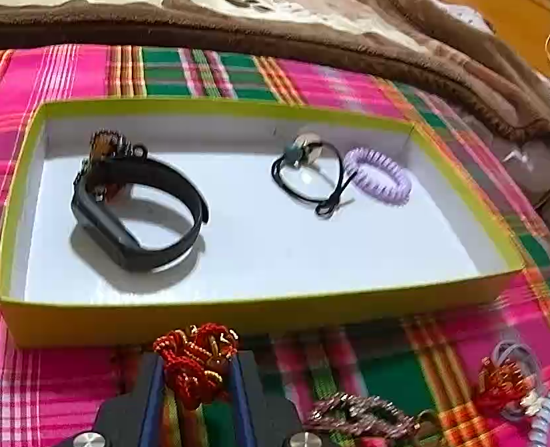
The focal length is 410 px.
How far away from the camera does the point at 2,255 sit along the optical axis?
128 millimetres

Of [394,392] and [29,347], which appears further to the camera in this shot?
[394,392]

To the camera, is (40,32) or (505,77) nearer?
(40,32)

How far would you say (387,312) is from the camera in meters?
0.20

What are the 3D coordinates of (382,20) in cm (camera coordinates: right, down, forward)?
(36.2, -63.5, 115.2)

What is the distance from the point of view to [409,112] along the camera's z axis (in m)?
0.41

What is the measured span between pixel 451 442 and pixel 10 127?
0.33 metres

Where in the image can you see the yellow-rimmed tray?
(233,320)

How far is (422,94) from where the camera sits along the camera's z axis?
1.549 feet

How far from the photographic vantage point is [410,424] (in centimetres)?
16.2

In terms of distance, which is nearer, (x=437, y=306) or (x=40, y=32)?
(x=437, y=306)

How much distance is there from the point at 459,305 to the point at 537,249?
0.16 m

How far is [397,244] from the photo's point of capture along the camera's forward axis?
0.822ft

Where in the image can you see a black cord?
[307,178]

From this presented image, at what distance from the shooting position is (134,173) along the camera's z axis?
0.20 metres

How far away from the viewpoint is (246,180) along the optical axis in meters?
0.25

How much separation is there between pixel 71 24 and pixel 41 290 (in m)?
0.42

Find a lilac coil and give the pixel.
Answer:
[379,174]

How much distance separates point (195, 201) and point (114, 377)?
0.09 metres

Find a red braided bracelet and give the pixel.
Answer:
(196, 360)

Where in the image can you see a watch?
(134,221)

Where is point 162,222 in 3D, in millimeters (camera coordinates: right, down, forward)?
(-58, -1, 206)
